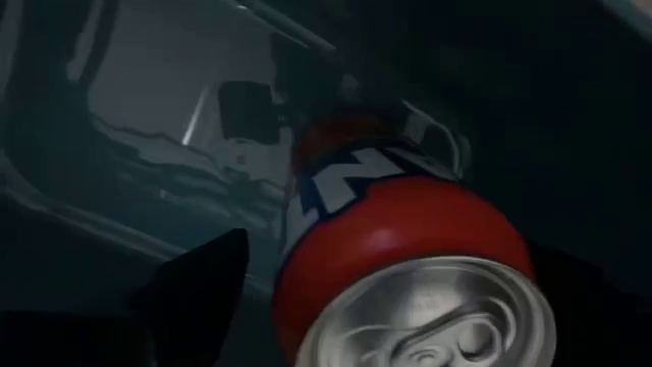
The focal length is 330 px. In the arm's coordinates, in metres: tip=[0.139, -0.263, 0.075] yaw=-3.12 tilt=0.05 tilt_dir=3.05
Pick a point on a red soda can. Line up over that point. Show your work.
Red soda can: at (409, 275)
Going straight down, the gripper lands at: (361, 241)
Offset right in the picture ≈ 0.003 m
Offset up in the picture ≈ 0.016 m, after correcting for the viewing angle (in raw pixels, the point is below the landing spot)
Picture right, in the arm's axes = (cos(yaw), sin(yaw)) = (cos(-3.12), sin(-3.12)) = (-1.000, -0.022)
Picture up, in the arm's axes = (-sin(yaw), cos(yaw)) = (0.022, -1.000)
Move = offset right × picture right + offset up × picture up = 0.003 × (-1.000, -0.022) + 0.016 × (0.022, -1.000) = (-0.003, -0.016) m
Goal = tip + move = (0.139, -0.263) + (-0.003, -0.016) = (0.136, -0.279) m
Distance to move = √((-0.003)² + (-0.016)²) = 0.016 m
Lined up to begin with (within 0.02 m)? 0.016 < 0.02, so yes
